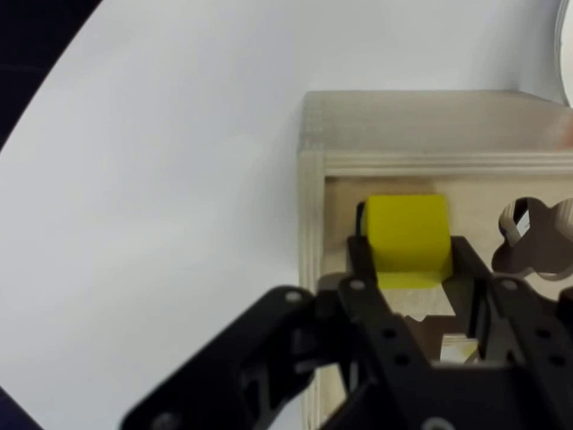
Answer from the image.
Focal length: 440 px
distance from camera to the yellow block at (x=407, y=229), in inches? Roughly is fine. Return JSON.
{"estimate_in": 6}
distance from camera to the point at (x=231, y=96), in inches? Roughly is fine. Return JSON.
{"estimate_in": 11}
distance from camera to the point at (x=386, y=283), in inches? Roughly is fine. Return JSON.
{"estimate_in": 6}
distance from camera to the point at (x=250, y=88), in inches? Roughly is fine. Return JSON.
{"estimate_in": 11}
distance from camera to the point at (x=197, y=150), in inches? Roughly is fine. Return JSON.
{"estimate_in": 12}
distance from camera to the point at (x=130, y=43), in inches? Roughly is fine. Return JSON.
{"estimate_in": 11}
